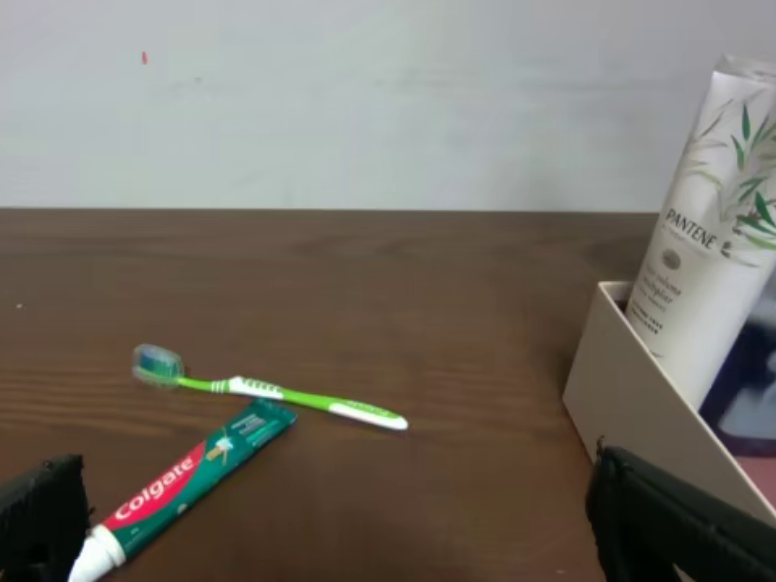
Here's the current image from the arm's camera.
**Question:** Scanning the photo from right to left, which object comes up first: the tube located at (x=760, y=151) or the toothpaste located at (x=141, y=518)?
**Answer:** the tube

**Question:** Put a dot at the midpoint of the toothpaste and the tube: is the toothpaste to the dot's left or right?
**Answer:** left

